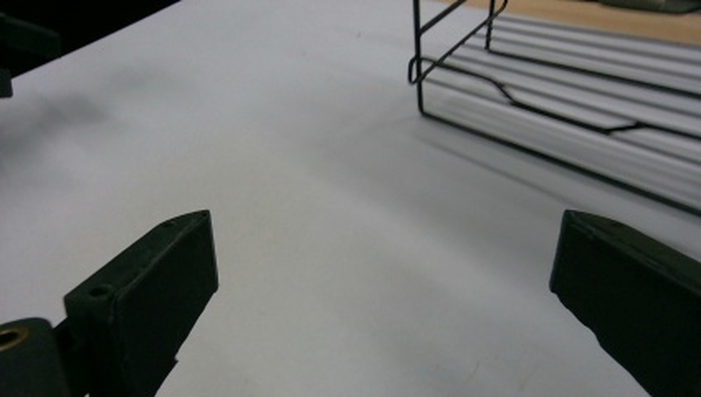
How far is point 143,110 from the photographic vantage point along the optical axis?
354mm

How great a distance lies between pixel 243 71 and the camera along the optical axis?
37.2 cm

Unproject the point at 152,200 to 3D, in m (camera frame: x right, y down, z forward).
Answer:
(-0.145, 0.002, 0.263)

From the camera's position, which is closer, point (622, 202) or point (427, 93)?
point (622, 202)

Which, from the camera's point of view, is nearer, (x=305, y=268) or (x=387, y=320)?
(x=387, y=320)

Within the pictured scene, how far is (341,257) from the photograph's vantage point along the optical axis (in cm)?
20.7

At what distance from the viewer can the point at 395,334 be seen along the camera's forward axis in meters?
0.173

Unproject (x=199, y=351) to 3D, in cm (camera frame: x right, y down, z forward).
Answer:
(-7.7, 7.9, 18.3)

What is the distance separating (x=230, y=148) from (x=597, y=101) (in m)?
0.280

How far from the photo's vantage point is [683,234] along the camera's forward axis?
184 millimetres

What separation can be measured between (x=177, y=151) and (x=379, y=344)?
0.231 m

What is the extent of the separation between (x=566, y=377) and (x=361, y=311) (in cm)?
9.4

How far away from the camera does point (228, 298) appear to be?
0.200m

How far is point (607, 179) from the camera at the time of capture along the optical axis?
0.697 ft

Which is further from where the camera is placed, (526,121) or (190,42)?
(190,42)

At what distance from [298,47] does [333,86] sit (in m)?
0.098

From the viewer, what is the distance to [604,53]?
0.970ft
